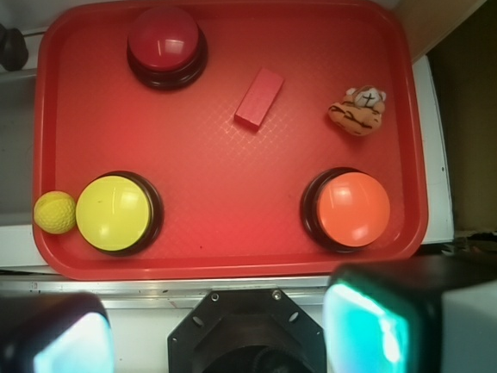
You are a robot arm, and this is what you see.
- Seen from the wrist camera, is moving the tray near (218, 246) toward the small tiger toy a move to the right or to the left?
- Right.
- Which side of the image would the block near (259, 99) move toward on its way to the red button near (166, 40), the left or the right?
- Left.
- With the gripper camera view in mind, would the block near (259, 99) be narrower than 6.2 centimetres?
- Yes.
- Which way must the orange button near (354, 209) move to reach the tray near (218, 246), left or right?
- Left.
